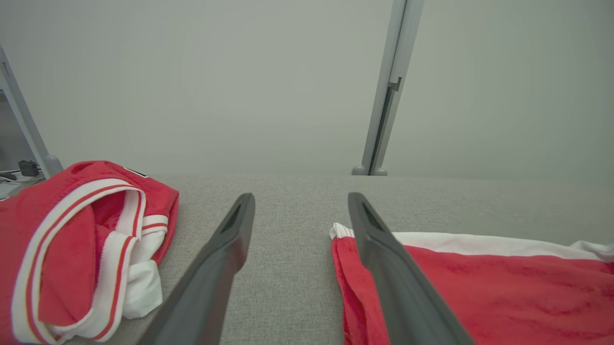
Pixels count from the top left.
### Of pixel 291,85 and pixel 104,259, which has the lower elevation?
pixel 104,259

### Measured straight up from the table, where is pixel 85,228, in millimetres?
55

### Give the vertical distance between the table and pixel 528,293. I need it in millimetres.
19

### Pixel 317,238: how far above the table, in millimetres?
0

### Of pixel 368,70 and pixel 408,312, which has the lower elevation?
pixel 408,312

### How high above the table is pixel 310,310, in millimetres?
0

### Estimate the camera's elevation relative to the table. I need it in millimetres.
178

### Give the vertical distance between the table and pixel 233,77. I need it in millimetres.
132

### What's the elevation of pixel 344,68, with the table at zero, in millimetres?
167

